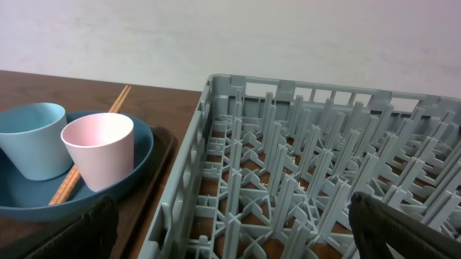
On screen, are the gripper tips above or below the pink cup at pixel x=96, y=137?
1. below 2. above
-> 1
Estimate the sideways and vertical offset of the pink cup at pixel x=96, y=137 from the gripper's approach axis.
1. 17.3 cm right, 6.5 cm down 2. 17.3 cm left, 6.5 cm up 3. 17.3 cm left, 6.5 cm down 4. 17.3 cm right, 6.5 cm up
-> 3
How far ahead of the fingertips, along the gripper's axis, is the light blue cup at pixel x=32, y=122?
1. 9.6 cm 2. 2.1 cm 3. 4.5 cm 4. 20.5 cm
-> 4
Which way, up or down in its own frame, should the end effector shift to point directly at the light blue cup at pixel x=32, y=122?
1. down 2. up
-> 1
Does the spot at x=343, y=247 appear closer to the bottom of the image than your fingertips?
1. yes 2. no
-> 1
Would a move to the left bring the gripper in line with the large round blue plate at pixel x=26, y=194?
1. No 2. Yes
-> 2
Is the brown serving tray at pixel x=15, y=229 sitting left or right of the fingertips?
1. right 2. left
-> 2
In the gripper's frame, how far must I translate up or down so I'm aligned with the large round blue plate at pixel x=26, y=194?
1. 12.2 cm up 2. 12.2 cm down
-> 2
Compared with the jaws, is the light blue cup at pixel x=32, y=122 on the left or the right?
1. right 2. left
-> 2
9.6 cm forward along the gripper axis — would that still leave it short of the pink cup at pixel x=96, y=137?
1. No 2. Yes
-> 2
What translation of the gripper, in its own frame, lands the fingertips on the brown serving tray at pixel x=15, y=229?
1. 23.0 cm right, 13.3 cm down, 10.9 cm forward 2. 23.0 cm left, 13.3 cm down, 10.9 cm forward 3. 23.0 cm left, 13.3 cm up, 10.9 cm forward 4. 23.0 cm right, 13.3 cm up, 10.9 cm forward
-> 2
